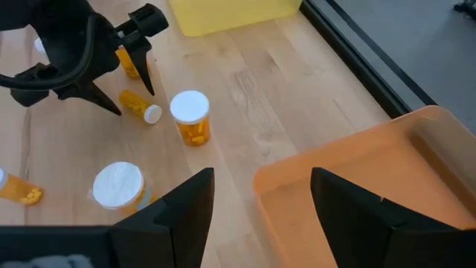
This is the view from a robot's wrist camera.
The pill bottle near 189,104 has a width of 1.5 inches.
